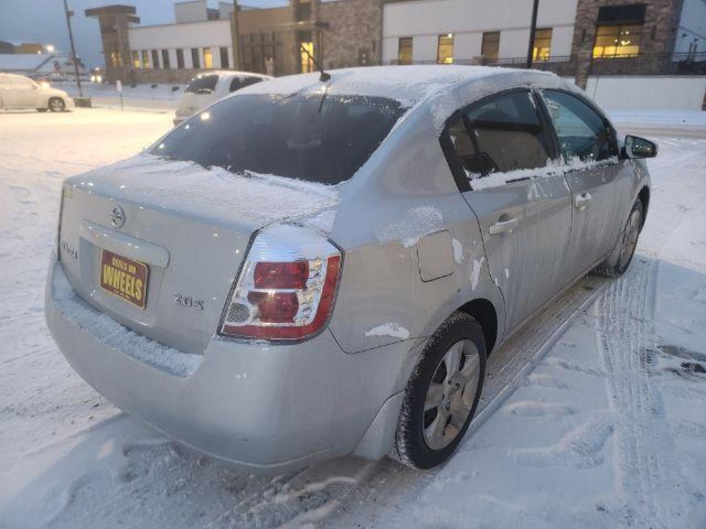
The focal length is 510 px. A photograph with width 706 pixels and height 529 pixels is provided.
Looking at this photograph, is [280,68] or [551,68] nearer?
[551,68]

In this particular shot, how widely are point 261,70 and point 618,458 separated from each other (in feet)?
151

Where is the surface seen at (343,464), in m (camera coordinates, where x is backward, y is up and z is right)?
(-2.43, -0.95, -0.04)

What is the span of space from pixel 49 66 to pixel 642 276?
9209 centimetres

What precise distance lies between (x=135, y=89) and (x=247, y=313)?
53832 mm

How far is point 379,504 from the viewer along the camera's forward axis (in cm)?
219

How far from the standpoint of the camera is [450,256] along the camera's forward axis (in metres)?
2.14

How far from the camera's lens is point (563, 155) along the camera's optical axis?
10.5ft

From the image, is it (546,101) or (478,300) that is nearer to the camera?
(478,300)

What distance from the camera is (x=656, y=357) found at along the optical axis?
3.36m

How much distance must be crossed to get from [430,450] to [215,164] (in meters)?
1.66

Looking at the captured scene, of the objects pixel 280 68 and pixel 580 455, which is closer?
pixel 580 455

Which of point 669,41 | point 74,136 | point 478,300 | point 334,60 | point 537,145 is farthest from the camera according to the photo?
point 334,60

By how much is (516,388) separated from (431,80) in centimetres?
179

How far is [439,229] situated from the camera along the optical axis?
209 centimetres

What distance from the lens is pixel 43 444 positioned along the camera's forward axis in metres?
2.46

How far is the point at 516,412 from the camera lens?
2.77 m

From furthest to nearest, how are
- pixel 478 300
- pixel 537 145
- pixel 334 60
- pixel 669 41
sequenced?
pixel 334 60, pixel 669 41, pixel 537 145, pixel 478 300

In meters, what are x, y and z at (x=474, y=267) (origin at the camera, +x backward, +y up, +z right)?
(-2.28, -0.01, 0.54)

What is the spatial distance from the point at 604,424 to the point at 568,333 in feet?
3.50

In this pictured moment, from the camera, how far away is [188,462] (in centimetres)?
238

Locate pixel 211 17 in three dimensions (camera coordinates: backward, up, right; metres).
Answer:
(-52.25, 25.28, -14.54)

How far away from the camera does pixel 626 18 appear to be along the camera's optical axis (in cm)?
2781
